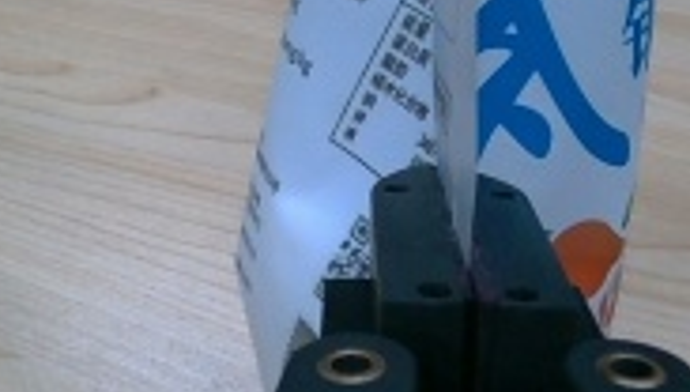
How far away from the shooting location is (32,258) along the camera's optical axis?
214 mm

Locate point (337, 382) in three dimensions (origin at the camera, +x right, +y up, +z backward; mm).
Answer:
(-1, -16, -71)

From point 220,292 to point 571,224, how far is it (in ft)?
0.346

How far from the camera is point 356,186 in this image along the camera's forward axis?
133 millimetres

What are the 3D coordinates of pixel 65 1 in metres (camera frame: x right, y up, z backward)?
(-0.097, 0.068, -0.292)

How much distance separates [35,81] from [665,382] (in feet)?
0.775

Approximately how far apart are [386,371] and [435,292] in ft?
0.042

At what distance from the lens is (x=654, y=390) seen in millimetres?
69

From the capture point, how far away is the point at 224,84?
0.260 metres

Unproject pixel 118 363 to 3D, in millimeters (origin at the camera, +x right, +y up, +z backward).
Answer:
(-52, -39, -192)

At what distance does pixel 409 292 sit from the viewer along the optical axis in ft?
0.263

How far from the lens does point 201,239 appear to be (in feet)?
0.710

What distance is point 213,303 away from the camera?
7.98 inches

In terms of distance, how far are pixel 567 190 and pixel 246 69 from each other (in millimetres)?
163

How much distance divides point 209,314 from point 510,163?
106 mm

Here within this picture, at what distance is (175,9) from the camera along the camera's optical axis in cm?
28.9

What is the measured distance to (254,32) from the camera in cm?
27.9
